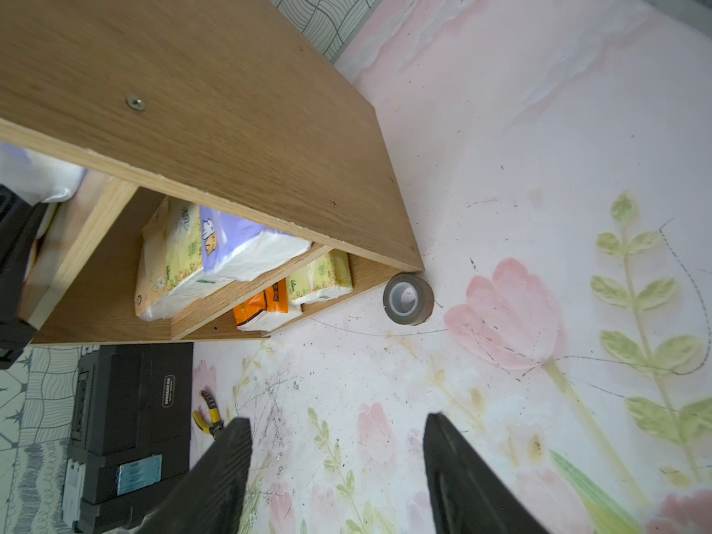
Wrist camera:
shallower of the point at (369, 307) and the point at (450, 248) = The point at (450, 248).
farthest of the point at (626, 87) and the point at (248, 149) = The point at (626, 87).
camera range to the point at (428, 140) = 405 mm.
farther target (the point at (319, 197), the point at (337, 374)) = The point at (337, 374).
